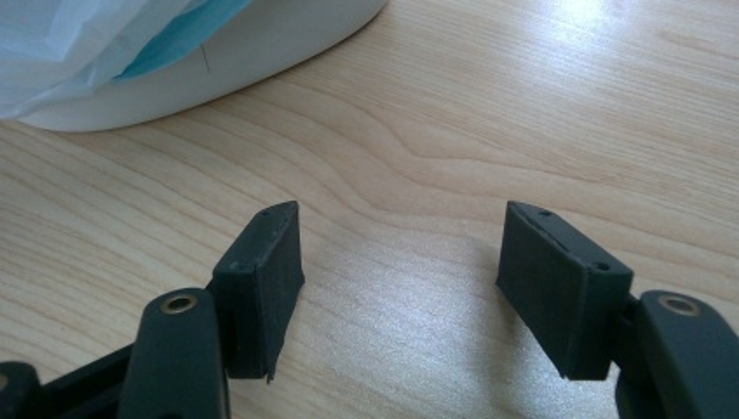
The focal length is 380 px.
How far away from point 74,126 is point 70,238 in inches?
1.64

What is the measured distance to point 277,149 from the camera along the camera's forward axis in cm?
13.3

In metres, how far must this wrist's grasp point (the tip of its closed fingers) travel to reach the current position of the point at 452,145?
0.041

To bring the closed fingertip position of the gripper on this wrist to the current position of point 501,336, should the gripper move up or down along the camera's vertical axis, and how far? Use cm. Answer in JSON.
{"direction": "down", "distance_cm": 2.7}

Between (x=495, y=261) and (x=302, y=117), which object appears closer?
(x=495, y=261)

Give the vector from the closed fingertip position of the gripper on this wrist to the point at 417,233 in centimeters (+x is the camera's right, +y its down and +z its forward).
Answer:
(0.6, 0.1, 0.4)

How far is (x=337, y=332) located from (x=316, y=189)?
47 millimetres

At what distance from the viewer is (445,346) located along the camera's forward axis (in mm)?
99

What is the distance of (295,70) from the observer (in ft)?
0.501

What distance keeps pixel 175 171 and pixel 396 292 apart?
3.33 inches

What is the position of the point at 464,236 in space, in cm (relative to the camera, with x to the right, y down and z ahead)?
(2.9, 0.8, 11.6)

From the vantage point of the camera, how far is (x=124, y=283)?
10.8cm

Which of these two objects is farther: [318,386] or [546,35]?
[546,35]

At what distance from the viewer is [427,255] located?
0.112m

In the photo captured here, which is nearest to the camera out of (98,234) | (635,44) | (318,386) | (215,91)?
(318,386)

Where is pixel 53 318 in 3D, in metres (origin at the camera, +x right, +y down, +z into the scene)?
(-0.086, 0.030, 0.103)

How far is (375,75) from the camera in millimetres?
151

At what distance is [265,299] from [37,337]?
0.259 feet

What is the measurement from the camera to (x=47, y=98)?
97 mm

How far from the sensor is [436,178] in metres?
0.126

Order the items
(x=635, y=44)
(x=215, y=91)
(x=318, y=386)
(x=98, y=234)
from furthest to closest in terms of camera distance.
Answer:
1. (x=635, y=44)
2. (x=215, y=91)
3. (x=98, y=234)
4. (x=318, y=386)

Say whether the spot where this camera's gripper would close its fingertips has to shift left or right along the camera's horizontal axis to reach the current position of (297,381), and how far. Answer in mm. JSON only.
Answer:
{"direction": "left", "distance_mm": 27}

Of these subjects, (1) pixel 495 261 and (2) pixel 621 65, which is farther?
(2) pixel 621 65

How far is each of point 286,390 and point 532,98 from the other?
13.1 cm

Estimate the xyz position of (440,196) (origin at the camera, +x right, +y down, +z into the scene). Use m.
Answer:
(0.023, -0.004, 0.123)

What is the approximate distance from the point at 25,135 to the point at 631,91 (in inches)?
8.96

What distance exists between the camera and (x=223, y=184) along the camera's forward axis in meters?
0.125
